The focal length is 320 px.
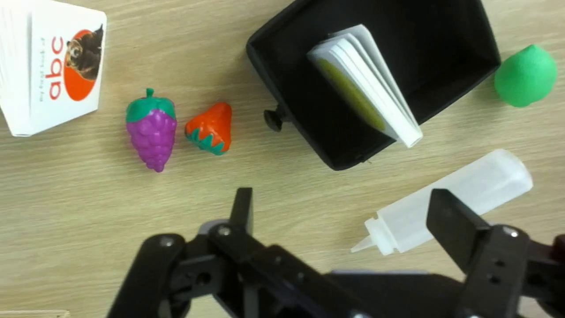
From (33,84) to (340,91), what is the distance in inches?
9.34

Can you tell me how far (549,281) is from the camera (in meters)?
0.113

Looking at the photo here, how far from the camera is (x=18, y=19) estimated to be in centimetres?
20.1

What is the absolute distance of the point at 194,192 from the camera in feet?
1.170

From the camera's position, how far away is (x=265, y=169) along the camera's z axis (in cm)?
35.4

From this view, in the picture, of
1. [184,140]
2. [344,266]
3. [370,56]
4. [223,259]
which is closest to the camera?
[223,259]

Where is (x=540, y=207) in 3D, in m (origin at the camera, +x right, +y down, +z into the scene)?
(0.313, 0.057, 0.394)

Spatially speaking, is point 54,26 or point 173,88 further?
point 173,88

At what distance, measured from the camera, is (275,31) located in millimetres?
299

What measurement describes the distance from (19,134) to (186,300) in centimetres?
19.7

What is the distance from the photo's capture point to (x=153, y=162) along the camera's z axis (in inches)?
12.24

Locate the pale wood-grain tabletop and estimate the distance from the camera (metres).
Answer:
(66, 216), 0.356 metres

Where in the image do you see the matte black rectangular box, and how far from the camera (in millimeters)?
[446, 35], 306 millimeters

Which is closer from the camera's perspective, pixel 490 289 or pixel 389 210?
pixel 490 289

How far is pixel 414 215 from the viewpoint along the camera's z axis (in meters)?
0.340

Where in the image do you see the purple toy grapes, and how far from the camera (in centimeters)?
(152,133), 28.7 centimeters

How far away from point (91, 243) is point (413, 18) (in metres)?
0.415

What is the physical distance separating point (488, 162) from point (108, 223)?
0.426 meters

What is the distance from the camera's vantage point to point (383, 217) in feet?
1.150

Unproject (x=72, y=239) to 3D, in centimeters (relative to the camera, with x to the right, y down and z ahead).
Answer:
(-23.6, 8.9, 36.5)
